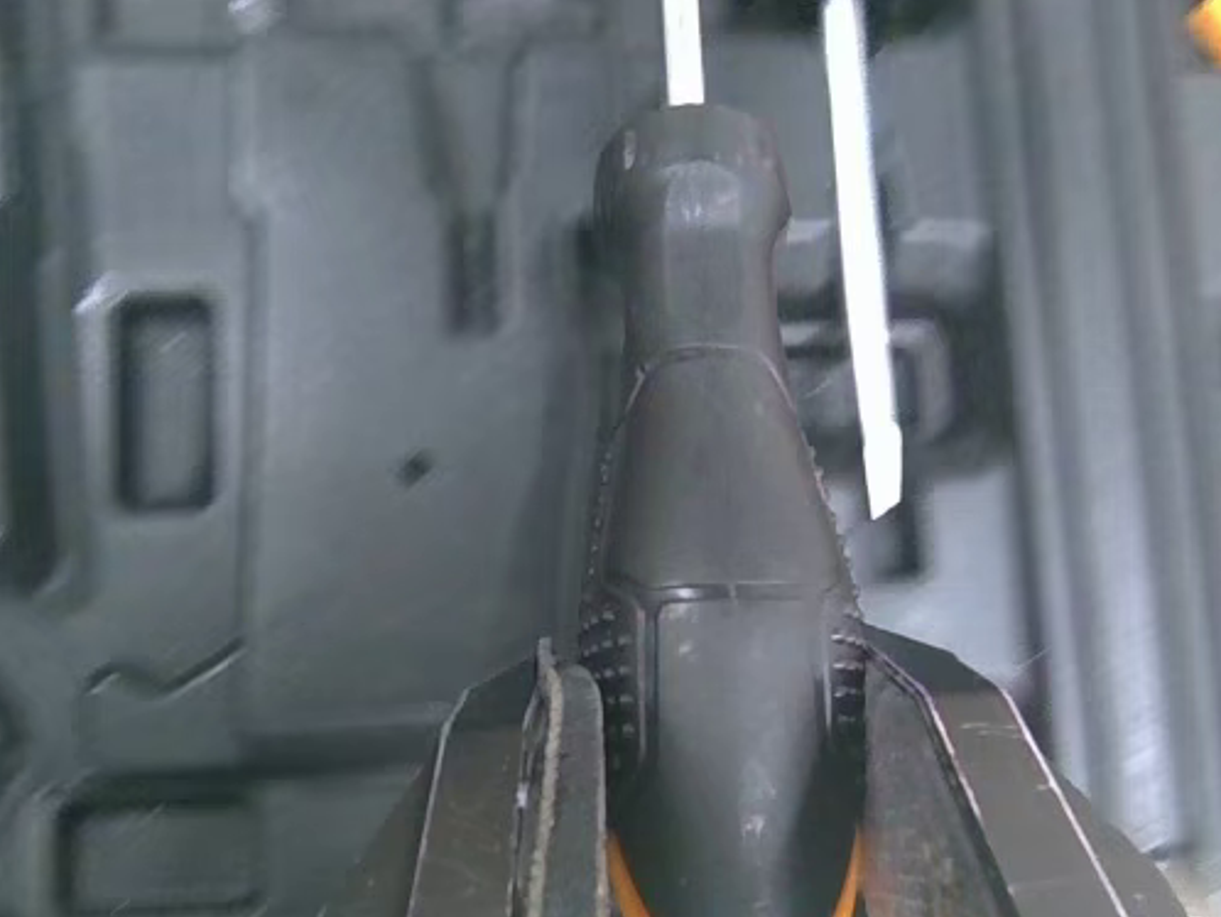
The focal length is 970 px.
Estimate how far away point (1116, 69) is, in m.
0.131
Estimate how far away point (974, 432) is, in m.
0.131
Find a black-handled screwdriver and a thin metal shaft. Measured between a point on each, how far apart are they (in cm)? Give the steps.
Black-handled screwdriver: at (722, 589), depth ≈ 8.4 cm
Thin metal shaft: at (869, 324), depth ≈ 13.3 cm
Gap across the image ≈ 4.4 cm
Depth gap = 13.3 - 8.4 = 4.9 cm
Total distance = √(gap across the image² + depth gap²) = √(4.4² + 4.9²) = 6.6 cm
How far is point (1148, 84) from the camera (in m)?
0.131
